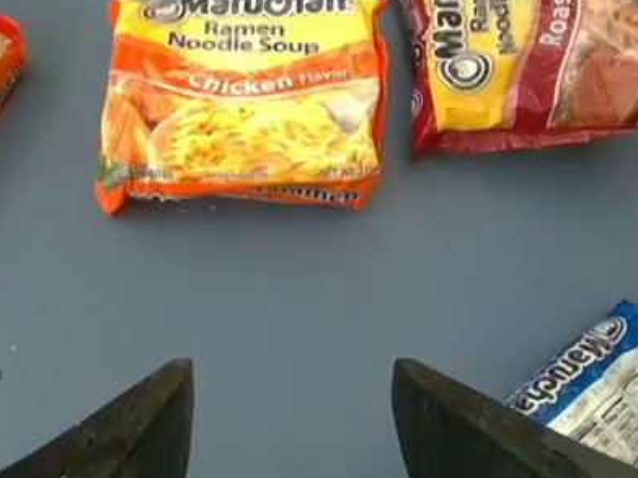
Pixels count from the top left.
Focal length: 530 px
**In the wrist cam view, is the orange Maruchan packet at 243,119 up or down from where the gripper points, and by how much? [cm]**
4.6 up

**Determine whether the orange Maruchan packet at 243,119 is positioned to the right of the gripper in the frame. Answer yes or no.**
no

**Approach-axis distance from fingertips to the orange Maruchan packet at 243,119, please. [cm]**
13.9

